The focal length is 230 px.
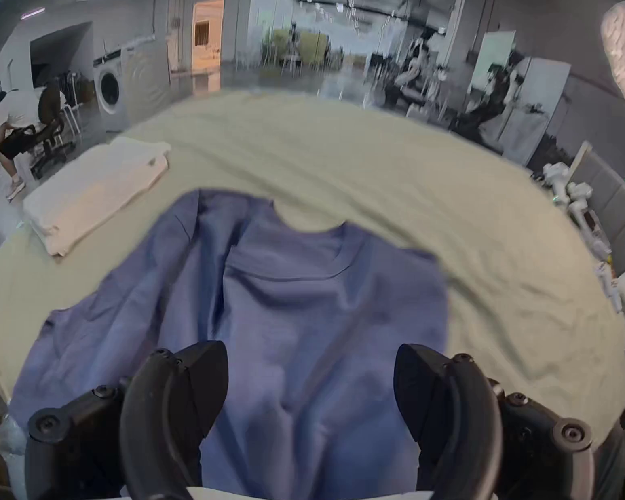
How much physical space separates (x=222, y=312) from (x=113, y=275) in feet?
0.436

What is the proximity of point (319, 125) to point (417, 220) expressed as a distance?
37.7 cm

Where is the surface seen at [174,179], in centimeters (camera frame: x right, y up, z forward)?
(-21.4, 10.9, 30.3)

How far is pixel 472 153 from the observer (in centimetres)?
66.7

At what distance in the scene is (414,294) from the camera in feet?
0.729

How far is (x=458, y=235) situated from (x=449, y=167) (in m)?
0.290

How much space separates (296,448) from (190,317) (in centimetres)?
13.4

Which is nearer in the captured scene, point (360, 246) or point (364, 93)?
point (360, 246)

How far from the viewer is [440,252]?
27.1 cm

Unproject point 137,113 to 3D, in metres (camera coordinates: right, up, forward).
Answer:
(-1.610, 1.245, 1.448)

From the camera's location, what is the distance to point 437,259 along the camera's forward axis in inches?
10.22

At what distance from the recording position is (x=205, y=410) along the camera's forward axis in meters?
0.072

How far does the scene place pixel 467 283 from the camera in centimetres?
24.2

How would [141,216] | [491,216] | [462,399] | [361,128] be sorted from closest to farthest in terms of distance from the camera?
1. [462,399]
2. [141,216]
3. [491,216]
4. [361,128]

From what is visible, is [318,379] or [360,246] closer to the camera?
[318,379]

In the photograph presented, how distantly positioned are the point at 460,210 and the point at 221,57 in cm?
726.7

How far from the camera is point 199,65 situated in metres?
4.570

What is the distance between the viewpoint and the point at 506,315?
0.215m

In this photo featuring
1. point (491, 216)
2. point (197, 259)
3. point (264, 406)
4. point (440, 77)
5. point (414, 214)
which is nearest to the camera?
point (264, 406)

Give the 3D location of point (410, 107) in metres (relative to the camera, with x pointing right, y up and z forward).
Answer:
(1.456, 2.120, 2.776)

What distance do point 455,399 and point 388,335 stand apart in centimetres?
14.9

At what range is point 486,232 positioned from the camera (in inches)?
12.83
